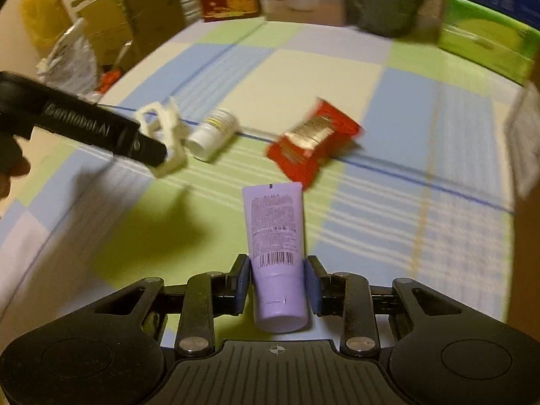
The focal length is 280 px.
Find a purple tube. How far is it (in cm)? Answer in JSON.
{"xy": [272, 207], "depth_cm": 15.0}
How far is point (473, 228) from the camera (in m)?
0.172
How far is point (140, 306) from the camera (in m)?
0.070
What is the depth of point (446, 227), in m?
0.176
